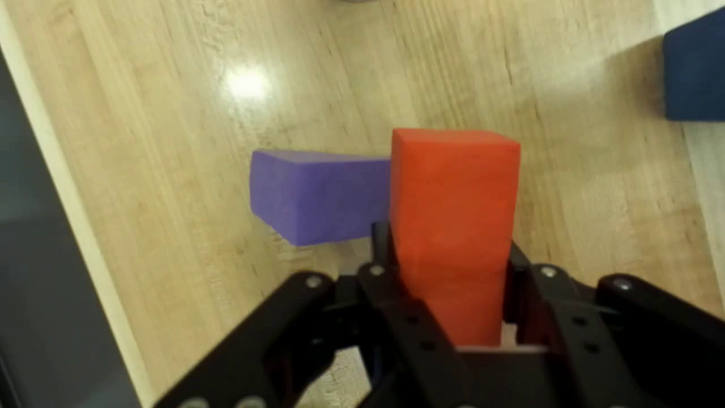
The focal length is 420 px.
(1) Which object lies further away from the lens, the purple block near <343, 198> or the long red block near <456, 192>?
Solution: The purple block.
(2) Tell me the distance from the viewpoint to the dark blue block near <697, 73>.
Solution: 15.1 cm.
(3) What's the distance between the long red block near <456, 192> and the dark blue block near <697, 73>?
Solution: 10.6 cm.
